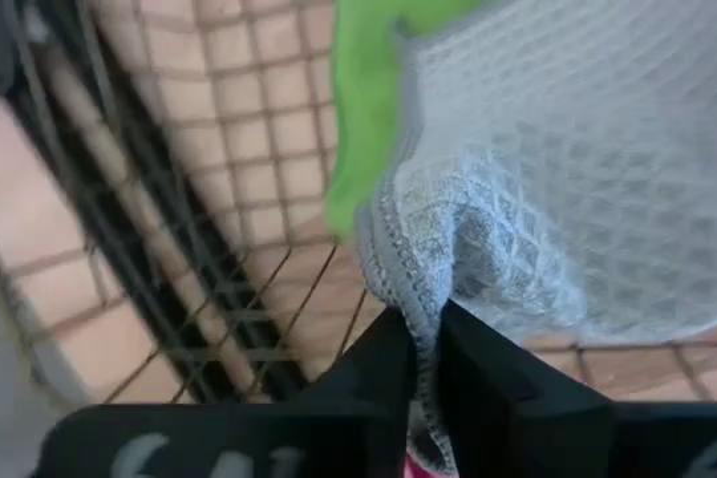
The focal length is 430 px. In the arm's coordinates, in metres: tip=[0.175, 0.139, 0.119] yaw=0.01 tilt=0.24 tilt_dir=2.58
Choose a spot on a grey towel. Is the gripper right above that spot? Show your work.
Grey towel: at (417, 299)
Spot straight below the gripper: (447, 227)
Error right in the image ≈ 0.002 m
Error up in the image ≈ 0.012 m (measured parallel to the ground, though from here the point appears below the landing spot)
Image right, in the arm's axes = (cos(yaw), sin(yaw)) = (cos(0.01), sin(0.01)) = (1.000, 0.010)
Image up, in the arm's axes = (-sin(yaw), cos(yaw)) = (-0.010, 1.000)
Move = error right × image right + error up × image up = 0.002 × (1.000, 0.010) + 0.012 × (-0.010, 1.000) = (0.002, 0.012) m
Goal = tip + move = (0.175, 0.139) + (0.002, 0.012) = (0.177, 0.151) m
Length of the move = √(0.002² + 0.012²) = 0.012 m
Lined up (within 0.02 m)? 0.012 < 0.02, so yes
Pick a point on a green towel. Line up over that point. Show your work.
Green towel: at (368, 92)
Spot straight below the gripper: (447, 227)
Error right in the image ≈ -0.039 m
Error up in the image ≈ 0.069 m
Image right, in the arm's axes = (cos(yaw), sin(yaw)) = (cos(0.01), sin(0.01)) = (1.000, 0.010)
Image up, in the arm's axes = (-sin(yaw), cos(yaw)) = (-0.010, 1.000)
Move = error right × image right + error up × image up = -0.039 × (1.000, 0.010) + 0.069 × (-0.010, 1.000) = (-0.040, 0.069) m
Goal = tip + move = (0.175, 0.139) + (-0.040, 0.069) = (0.135, 0.208) m
Length of the move = √((-0.040)² + 0.069²) = 0.080 m
Already lined up (within 0.02 m)? 0.080 ≥ 0.02, so no
